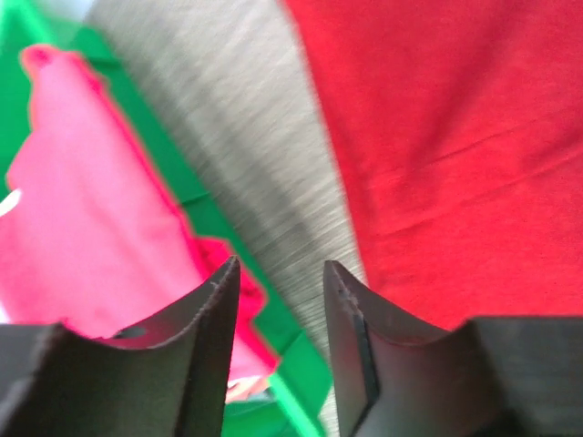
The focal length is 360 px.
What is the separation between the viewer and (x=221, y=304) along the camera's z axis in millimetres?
106

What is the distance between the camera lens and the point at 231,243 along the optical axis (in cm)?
26.6

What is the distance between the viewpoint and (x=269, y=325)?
24.4cm

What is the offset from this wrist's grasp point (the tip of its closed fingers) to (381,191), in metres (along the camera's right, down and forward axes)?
(0.057, -0.036, 0.067)

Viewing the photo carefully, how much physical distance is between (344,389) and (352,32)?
183mm

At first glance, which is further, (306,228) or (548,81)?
(306,228)

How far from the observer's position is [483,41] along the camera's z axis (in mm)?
171

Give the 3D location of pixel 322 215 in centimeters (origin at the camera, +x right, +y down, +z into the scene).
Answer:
(2.0, -0.3, 24.0)

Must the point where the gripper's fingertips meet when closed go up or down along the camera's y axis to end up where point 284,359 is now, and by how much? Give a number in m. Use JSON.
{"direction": "down", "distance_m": 0.072}

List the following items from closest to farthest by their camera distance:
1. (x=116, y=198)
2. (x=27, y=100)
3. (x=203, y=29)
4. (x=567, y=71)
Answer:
(x=567, y=71) → (x=116, y=198) → (x=203, y=29) → (x=27, y=100)

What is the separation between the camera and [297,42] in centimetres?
21.6

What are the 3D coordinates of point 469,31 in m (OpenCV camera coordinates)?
(0.087, -0.093, 0.173)

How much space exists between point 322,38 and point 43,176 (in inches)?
8.72

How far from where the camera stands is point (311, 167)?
0.768 ft

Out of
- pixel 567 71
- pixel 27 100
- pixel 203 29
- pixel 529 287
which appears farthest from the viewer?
pixel 27 100

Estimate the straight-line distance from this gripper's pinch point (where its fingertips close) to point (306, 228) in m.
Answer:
0.101

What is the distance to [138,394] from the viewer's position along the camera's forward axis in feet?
0.178

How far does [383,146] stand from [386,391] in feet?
0.549

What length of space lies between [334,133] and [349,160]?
0.062 feet

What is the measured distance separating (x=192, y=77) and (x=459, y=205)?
0.201m

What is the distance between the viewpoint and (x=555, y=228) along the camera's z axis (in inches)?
7.01

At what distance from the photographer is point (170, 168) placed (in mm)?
258

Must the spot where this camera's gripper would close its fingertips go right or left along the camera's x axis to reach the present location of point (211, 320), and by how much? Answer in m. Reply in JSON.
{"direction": "left", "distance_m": 0.017}

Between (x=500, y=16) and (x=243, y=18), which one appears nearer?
(x=500, y=16)

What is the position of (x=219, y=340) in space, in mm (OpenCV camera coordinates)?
(-21, 34, 103)

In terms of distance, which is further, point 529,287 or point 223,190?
point 223,190

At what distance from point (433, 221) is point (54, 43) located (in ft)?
0.859
